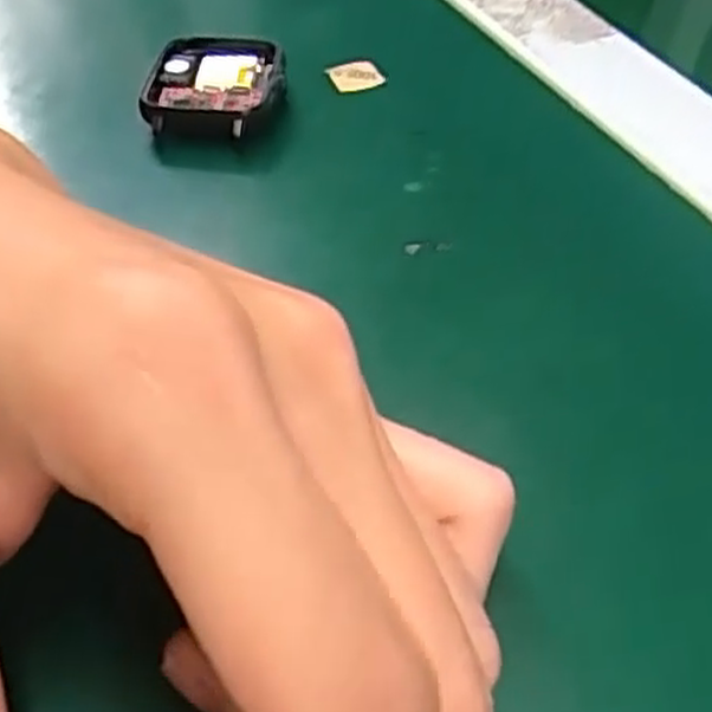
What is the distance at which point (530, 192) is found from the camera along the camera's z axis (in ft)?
0.799

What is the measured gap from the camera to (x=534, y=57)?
0.297m

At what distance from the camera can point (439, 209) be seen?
0.240m

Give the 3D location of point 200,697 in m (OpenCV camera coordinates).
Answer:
(-0.023, 0.052, 0.135)

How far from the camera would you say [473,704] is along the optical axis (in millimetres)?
111

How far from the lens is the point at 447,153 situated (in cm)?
25.7

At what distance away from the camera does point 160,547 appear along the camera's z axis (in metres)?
0.098

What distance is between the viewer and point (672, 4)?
83.1 cm

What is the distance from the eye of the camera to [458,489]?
0.495 feet

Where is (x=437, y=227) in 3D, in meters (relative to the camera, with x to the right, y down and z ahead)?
(0.020, -0.032, 0.235)

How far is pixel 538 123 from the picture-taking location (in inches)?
10.38
